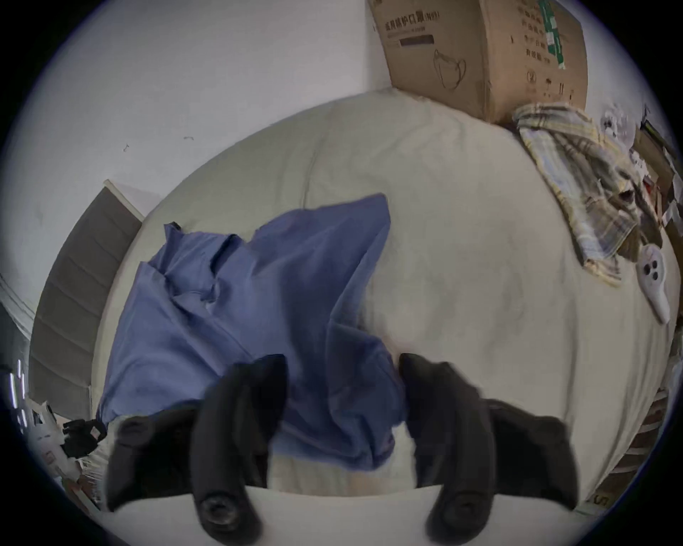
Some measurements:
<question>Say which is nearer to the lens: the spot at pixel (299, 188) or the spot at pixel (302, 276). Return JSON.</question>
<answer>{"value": "spot at pixel (302, 276)"}</answer>
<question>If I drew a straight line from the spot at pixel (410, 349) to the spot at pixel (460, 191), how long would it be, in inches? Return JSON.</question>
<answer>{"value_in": 7.2}</answer>
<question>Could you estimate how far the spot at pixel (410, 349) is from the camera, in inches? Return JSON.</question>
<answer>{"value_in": 5.2}</answer>
